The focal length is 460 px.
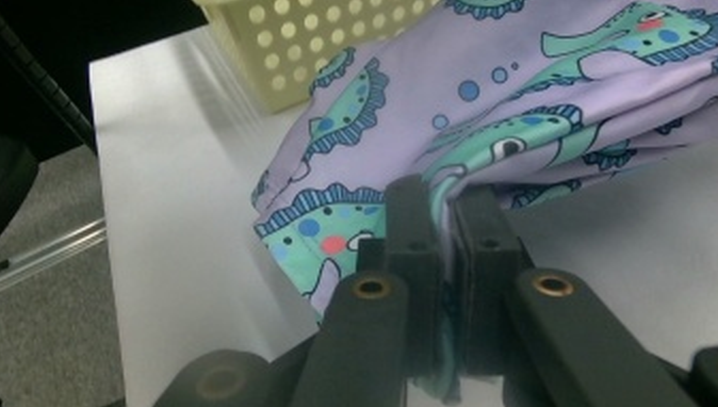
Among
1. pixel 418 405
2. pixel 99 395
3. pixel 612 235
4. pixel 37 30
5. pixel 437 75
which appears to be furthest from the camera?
pixel 37 30

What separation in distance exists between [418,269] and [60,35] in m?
1.297

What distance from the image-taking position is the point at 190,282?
229 mm

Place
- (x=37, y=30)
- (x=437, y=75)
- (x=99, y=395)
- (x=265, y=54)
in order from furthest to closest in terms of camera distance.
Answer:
(x=37, y=30) > (x=99, y=395) > (x=265, y=54) > (x=437, y=75)

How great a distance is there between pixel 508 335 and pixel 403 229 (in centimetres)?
2.6

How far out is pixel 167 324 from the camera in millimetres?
216

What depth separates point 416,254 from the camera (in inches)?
3.09

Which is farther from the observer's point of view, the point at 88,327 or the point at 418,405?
the point at 88,327

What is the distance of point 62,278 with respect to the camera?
119.8cm

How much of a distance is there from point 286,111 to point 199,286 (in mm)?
134

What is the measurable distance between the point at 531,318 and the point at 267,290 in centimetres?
17.0

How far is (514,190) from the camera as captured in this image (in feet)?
0.385

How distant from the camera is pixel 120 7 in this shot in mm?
1098

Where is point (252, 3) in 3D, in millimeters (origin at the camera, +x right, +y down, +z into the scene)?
(-58, -110, 254)

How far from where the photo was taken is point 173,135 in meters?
0.314

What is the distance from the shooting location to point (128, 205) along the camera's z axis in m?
0.274

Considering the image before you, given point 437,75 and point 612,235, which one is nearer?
point 437,75

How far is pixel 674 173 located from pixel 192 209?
255mm

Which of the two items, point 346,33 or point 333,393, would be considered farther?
point 346,33

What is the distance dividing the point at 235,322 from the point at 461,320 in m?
0.150

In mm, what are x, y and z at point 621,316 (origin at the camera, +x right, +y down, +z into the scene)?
(106, 46, 181)

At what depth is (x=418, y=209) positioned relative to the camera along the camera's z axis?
0.304 ft

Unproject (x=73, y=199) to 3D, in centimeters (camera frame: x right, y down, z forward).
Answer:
(-82.3, -1.4, 138.9)
